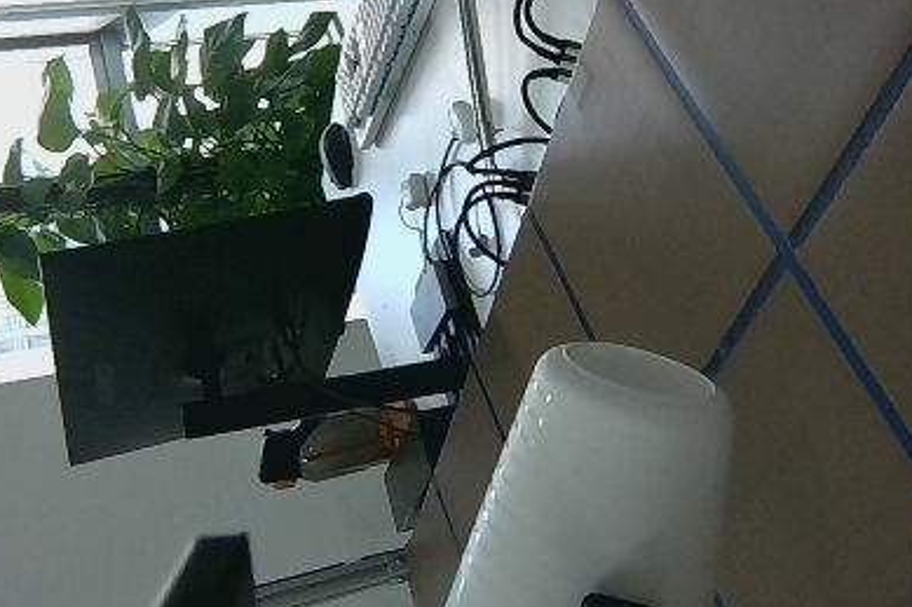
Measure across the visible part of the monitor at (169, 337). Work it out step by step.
Physical span ≈ 30.7 cm
Edges: (55, 359), (348, 305)
Span in the image = √((348 - 55)² + (359 - 305)²) = 298 px
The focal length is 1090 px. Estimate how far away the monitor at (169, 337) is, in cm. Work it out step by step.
Distance from the camera = focal length · physical span / span in the image = 1090 · 30.7 / 298 = 112.3 cm
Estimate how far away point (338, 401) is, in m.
1.250
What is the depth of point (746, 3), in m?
0.593
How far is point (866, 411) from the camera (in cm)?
54.7
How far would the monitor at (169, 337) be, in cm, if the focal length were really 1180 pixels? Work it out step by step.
Distance from the camera = focal length · physical span / span in the image = 1180 · 30.7 / 298 = 121.6 cm
